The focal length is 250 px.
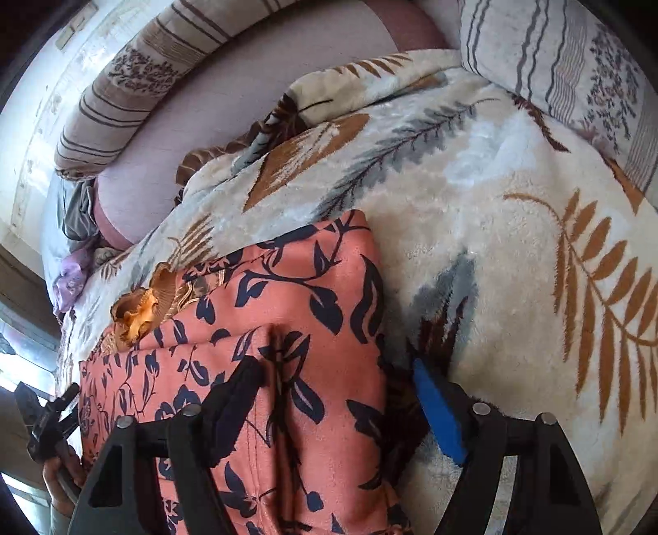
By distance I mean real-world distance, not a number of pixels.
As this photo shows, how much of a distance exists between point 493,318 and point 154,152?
495mm

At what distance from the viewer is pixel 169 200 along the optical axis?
1.200 ft

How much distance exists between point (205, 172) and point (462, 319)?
374 millimetres

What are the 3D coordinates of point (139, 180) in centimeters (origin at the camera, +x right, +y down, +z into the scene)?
(-35.4, -20.0, 32.8)

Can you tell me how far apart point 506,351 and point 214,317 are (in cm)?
17.3

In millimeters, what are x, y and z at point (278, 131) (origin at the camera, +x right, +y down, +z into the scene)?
(-67, -193, 260)

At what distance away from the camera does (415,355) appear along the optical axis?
0.369 feet

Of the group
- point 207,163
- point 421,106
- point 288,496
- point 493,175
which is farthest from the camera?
point 207,163

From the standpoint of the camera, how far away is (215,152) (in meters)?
0.288

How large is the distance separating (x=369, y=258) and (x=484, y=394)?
0.088 metres

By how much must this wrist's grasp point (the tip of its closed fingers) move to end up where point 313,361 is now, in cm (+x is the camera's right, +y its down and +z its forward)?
(-1.1, -0.2, -1.1)

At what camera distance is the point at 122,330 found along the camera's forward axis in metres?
0.234

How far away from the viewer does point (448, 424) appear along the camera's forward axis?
2.72 inches

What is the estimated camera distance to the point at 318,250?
0.473ft

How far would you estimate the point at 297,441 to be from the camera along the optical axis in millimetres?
103

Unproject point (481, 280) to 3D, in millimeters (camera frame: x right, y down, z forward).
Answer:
(70, -5, 104)

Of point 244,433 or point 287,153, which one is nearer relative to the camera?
point 244,433

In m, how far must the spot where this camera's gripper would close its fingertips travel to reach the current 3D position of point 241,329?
0.062

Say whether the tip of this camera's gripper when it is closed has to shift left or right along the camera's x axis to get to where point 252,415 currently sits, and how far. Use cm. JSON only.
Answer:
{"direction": "left", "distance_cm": 4.2}

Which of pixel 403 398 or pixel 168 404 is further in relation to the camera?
pixel 168 404

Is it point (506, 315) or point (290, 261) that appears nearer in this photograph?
point (506, 315)

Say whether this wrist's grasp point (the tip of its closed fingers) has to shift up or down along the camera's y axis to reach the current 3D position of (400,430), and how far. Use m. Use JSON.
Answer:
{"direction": "down", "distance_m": 0.028}

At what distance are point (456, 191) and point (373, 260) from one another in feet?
0.245

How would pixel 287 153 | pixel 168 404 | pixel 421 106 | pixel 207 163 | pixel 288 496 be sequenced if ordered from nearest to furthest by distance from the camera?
1. pixel 288 496
2. pixel 168 404
3. pixel 421 106
4. pixel 287 153
5. pixel 207 163

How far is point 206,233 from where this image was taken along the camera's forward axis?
253mm

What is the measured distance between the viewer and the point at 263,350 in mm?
123

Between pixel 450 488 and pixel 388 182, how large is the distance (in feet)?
0.631
